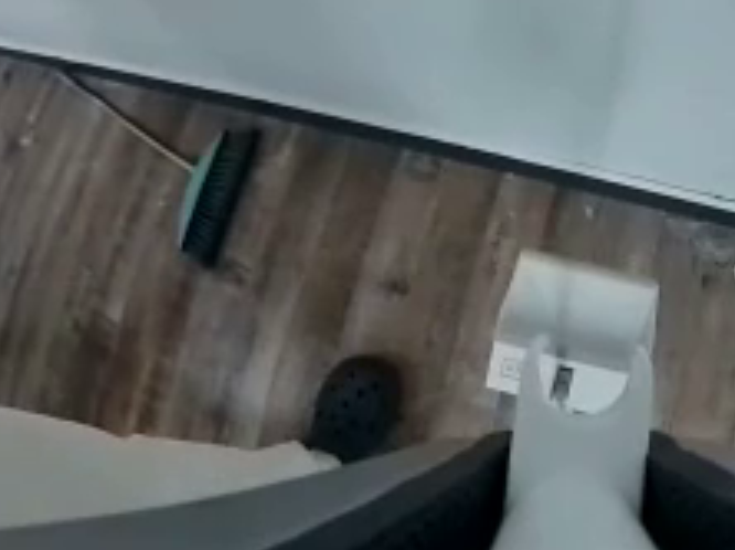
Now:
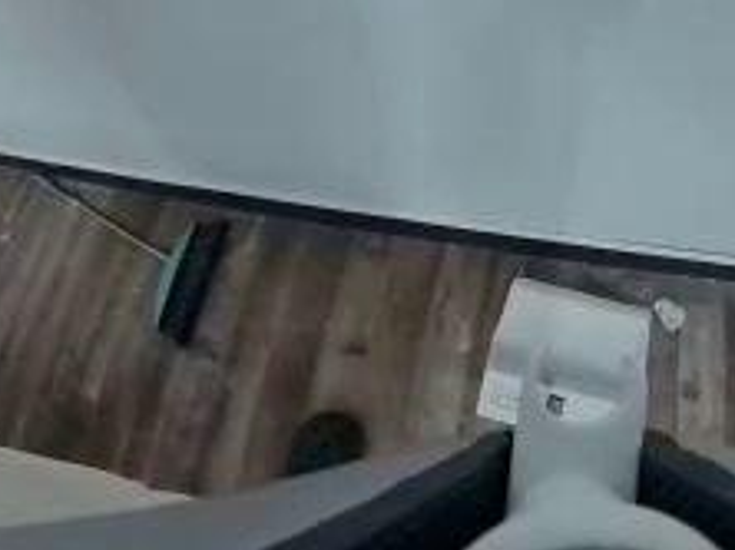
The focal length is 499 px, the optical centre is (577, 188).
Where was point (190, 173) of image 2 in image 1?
[219, 78]
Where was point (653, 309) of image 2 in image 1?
[733, 273]
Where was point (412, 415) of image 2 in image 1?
[455, 366]
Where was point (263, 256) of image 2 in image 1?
[297, 172]
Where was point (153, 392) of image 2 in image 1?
[178, 316]
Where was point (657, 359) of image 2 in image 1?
[730, 330]
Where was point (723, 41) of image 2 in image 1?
out of view
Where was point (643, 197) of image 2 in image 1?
out of view
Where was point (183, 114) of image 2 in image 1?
[199, 15]
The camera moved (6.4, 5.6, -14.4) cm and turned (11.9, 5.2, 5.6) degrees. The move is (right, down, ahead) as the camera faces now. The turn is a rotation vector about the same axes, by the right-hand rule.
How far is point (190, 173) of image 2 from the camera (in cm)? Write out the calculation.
Match in image 1: (219, 78)
Lens distortion: too large to triangulate
Depth ≈ 87.2 cm
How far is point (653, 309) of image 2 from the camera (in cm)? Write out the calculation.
Match in image 1: (733, 273)
Lens distortion: small
Corrected for the turn = (733, 273) rotated by (-11.9, -5.2, -5.6) degrees = (704, 367)
Disparity in y = 367 − 309 = 58 px
Pixels from centre = 367 − 188 = 179 px
Depth = (focal length × move down − pixels from centre × move ahead) ÷ disparity = (499 × 5.6 − 179 × (-14.4)) ÷ 58 = (2794.4 − (-2577.6)) ÷ 58 = 5372 ÷ 58 = 92.6 cm
